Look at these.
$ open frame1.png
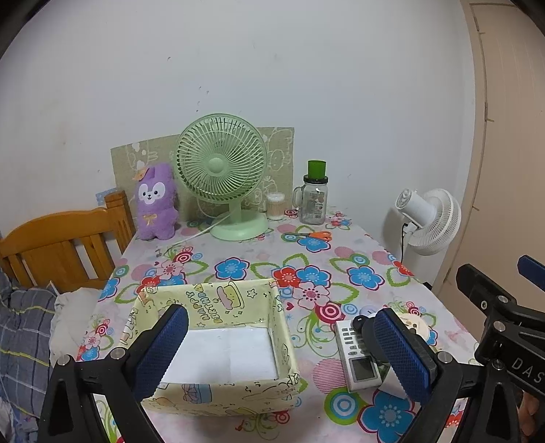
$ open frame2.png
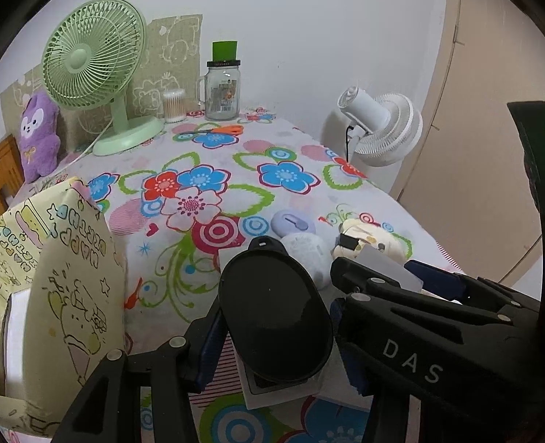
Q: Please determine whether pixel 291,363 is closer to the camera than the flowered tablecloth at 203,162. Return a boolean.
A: true
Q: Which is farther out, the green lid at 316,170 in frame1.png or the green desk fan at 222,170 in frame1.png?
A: the green lid
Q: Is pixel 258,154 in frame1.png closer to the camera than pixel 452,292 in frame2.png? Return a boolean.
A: false
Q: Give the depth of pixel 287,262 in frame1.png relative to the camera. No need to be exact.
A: around 20 inches
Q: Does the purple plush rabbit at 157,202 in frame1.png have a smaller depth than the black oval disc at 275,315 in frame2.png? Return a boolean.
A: false
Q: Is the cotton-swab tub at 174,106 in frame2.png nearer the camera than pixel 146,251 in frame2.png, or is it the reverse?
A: pixel 146,251 in frame2.png
